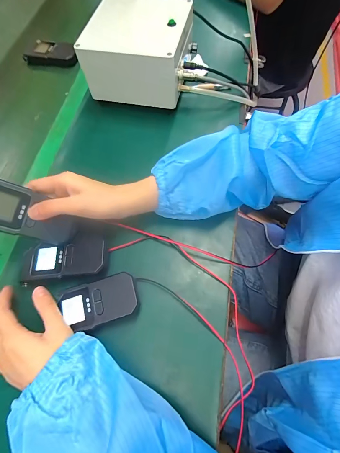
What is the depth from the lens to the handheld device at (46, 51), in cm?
55.5
